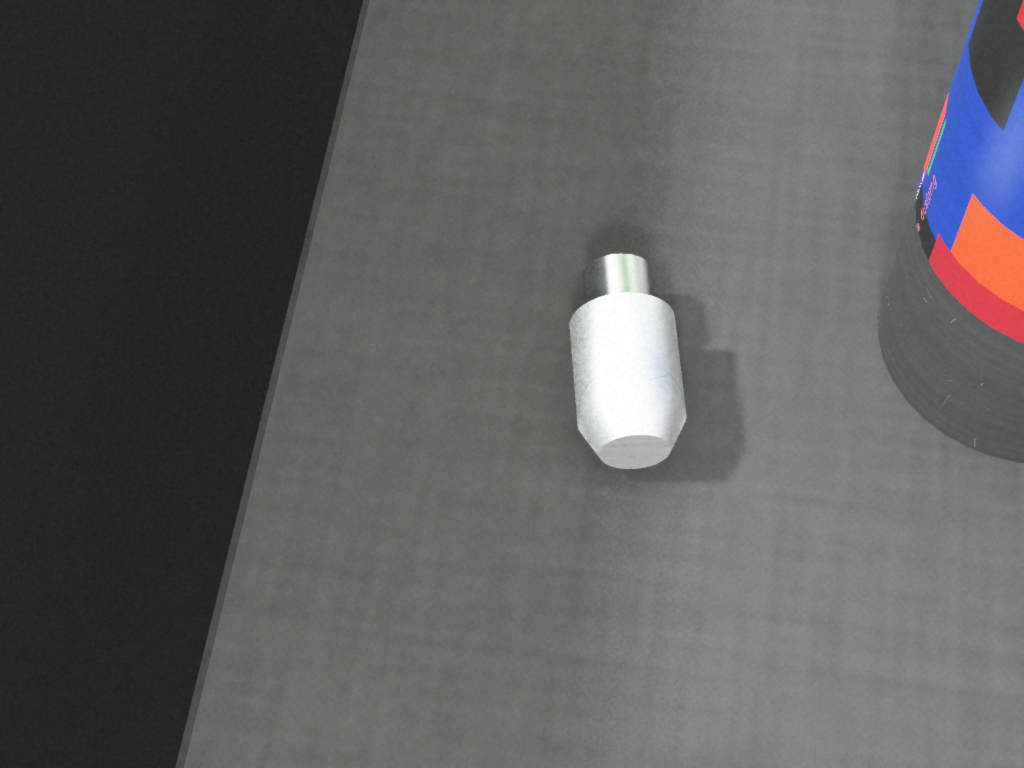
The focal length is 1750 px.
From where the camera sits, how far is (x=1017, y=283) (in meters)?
0.31

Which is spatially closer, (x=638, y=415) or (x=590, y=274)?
(x=638, y=415)

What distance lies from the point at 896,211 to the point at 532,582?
11.9cm

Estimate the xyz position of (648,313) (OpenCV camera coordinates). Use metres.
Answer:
(0.027, -0.014, 0.344)

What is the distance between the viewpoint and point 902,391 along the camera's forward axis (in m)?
0.36

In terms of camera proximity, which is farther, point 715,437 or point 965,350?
point 715,437

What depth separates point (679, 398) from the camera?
338 millimetres

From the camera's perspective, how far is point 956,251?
12.39 inches

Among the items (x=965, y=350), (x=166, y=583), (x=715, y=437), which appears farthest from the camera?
(x=166, y=583)

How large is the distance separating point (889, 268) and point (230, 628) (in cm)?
15.8

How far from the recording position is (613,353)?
0.34m

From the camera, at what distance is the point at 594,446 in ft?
1.11

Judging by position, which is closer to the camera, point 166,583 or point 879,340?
point 879,340

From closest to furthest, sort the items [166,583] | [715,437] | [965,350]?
[965,350]
[715,437]
[166,583]

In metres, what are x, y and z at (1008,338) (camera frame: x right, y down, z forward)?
(0.090, -0.008, 0.319)

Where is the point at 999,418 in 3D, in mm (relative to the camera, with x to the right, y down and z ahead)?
(95, 7, 339)

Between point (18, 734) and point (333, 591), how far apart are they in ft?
0.38

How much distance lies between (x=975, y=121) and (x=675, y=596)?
10.5 cm

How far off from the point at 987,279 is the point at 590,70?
125 millimetres

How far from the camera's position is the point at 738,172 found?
0.39 m

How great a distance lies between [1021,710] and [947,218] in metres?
0.09

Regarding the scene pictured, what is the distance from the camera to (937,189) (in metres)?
0.32

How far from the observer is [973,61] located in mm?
291
